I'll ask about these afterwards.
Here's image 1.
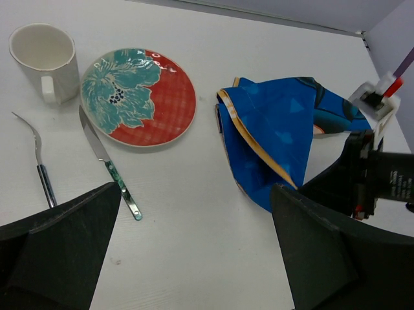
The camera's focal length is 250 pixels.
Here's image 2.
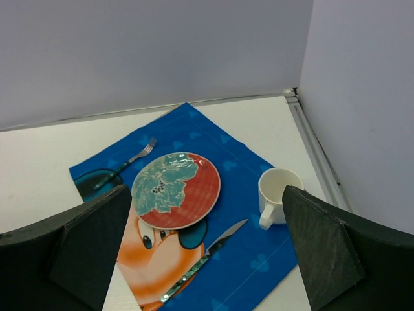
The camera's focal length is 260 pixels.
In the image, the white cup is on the right.
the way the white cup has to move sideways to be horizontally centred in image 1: right.
